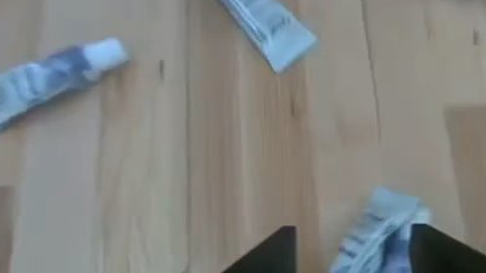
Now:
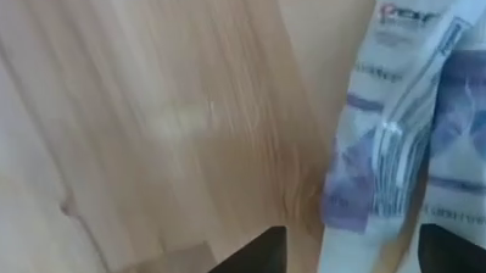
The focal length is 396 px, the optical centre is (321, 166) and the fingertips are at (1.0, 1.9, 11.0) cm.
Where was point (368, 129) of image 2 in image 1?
[347, 265]
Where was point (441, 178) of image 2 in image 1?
out of view
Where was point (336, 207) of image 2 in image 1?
out of view
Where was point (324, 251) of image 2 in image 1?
out of view
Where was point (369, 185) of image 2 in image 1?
out of view
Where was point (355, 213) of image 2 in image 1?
out of view
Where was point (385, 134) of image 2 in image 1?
[355, 269]
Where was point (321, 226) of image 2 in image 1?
out of view
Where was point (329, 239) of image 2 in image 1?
out of view
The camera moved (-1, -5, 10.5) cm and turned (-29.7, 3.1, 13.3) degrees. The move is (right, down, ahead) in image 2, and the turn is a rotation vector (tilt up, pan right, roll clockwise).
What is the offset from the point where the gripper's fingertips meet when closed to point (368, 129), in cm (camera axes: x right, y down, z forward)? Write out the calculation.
In image 1: (347, 265)
Lens distortion: small
With the camera's turn undone = (347, 265) rotated by (29.7, -3.1, -13.3) degrees = (323, 51)
Disparity in y = 51 - 129 = -78 px
Pixels from centre = 51 - 166 = -115 px
Depth = (focal length * move down - pixels from centre * move ahead) / disparity = (396 * (-5) - (-115) * 10.5) / (-78) = (-1980 - (-1207.5)) / (-78) = -772.5 / (-78) = 9.9 cm
Right of the camera = (x - centre x) * depth / focal length = (368 - 321) * 9.9 / 396 = 1.2 cm
Down from the camera = (y - centre y) * depth / focal length = (129 - 166) * 9.9 / 396 = -0.9 cm
From the fingertips = (right, down, depth) - fingertips = (1.2, -0.9, 9.9) - (1.0, 1.9, 11.0) = (0.2, -2.8, -1.1) cm
Between the fingers? no
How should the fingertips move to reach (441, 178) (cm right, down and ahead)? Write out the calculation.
In image 1: out of view, so can't triangulate
Depth by eye ~ 11.2 cm
Right of the camera = (x - centre x) * depth / focal length = (441 - 321) * 11.2 / 396 = 3.4 cm
Down from the camera = (y - centre y) * depth / focal length = (178 - 166) * 11.2 / 396 = 0.3 cm
From the fingertips = (right, down, depth) - fingertips = (3.4, 0.3, 11.2) - (1.0, 1.9, 11.0) = (2.4, -1.6, 0.2) cm
Between the fingers? maybe
